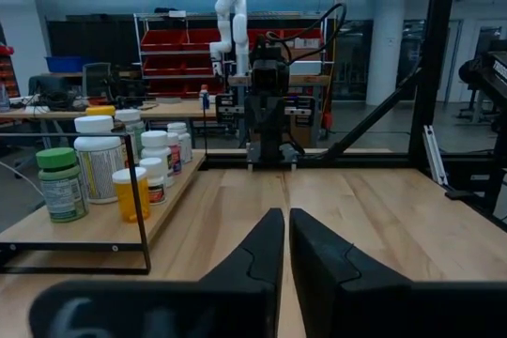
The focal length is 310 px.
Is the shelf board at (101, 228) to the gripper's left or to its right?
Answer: Left
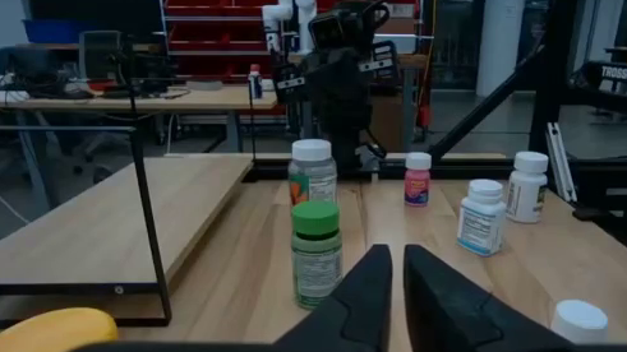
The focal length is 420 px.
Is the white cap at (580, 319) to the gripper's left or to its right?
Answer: Right
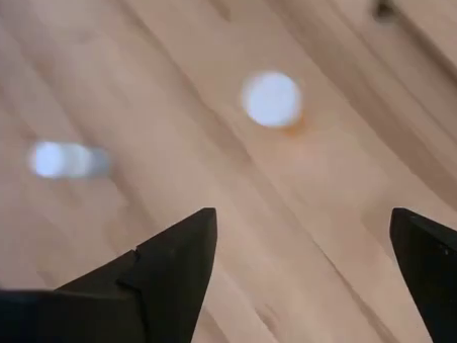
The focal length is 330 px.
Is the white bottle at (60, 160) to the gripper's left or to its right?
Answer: Left
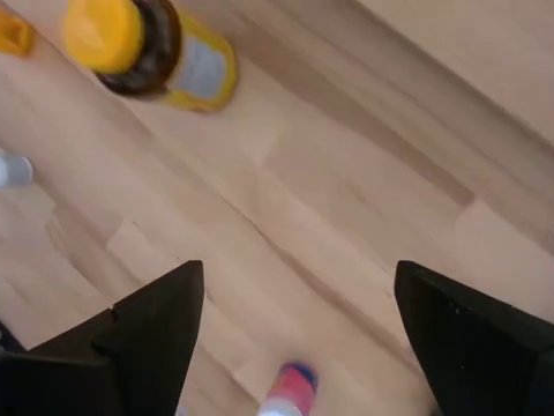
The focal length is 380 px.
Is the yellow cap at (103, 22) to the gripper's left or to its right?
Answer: Left
